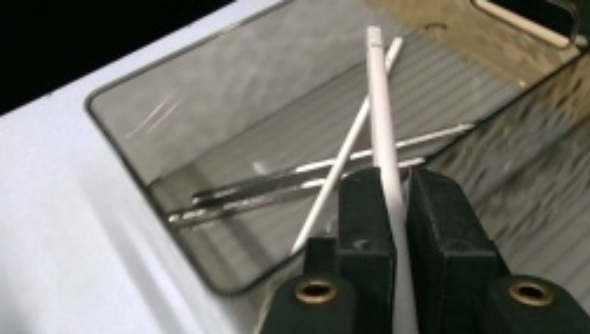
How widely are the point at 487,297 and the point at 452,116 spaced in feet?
0.90

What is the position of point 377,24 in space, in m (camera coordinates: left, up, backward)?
(-0.060, 0.104, -0.369)

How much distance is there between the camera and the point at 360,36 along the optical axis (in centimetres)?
36.6

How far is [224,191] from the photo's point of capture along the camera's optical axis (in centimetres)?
30.7

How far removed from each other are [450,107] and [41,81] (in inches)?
13.60

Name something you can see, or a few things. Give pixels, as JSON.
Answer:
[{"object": "white chopstick", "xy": [381, 111]}]

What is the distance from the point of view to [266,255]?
28.2cm

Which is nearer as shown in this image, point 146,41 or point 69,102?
point 69,102

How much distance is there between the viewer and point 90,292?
0.947 feet

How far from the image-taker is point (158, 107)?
0.31 metres

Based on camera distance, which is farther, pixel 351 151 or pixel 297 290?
pixel 351 151

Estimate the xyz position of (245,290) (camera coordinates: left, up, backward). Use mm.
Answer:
(17, -44, -184)

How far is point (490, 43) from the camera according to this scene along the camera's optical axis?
357 mm

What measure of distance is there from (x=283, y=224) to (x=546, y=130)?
0.15 m

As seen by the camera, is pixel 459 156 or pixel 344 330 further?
pixel 459 156

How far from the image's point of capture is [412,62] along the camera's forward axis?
0.37 m

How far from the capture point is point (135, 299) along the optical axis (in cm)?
28.0

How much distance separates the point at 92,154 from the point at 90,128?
0.03 metres
